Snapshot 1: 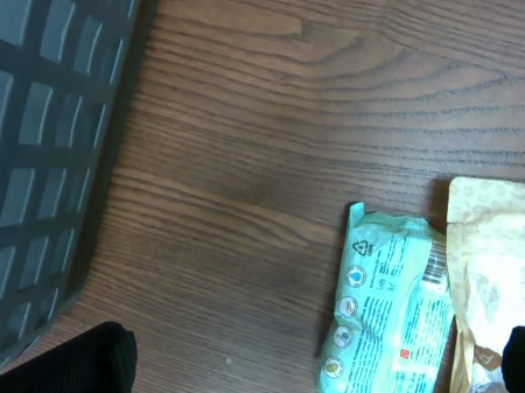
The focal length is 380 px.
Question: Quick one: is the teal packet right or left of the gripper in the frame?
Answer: right

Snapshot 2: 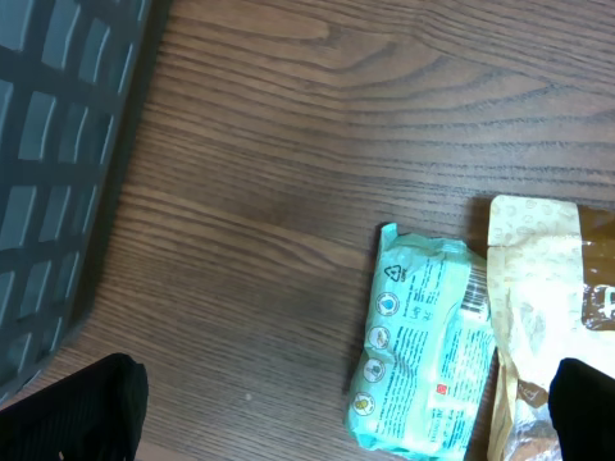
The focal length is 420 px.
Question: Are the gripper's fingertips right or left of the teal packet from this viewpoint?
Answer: left

